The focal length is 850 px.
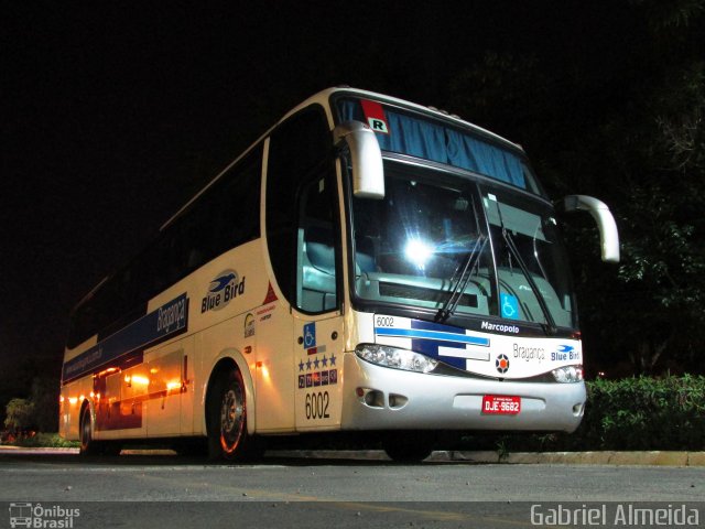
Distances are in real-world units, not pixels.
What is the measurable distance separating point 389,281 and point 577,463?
185 inches

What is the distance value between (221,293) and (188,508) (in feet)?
18.7

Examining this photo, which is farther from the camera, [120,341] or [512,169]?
[120,341]

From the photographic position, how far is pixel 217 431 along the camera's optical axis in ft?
32.3

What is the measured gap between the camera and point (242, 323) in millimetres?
9406

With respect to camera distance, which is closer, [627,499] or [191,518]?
[191,518]

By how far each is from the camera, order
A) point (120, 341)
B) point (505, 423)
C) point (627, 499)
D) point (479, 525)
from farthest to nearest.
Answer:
point (120, 341)
point (505, 423)
point (627, 499)
point (479, 525)

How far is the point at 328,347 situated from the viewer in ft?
25.1

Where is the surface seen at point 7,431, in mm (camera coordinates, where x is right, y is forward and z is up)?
(-22930, 56688, -11081)

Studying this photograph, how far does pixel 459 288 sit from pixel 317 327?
139cm

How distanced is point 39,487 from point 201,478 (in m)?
1.24

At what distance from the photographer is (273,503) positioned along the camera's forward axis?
15.9ft

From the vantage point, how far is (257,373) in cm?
888

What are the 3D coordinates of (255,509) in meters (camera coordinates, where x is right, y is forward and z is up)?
(-0.52, 4.56, -1.31)

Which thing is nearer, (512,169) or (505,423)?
(505,423)

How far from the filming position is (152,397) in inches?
493

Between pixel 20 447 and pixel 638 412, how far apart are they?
104 feet

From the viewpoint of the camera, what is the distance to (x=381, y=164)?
279 inches

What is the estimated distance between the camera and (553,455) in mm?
11328

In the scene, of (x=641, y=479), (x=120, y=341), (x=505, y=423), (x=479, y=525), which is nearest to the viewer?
(x=479, y=525)

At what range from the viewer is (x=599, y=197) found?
1628cm

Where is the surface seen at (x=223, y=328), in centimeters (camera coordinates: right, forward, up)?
(-151, 999, -75)

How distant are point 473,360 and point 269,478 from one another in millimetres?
2415
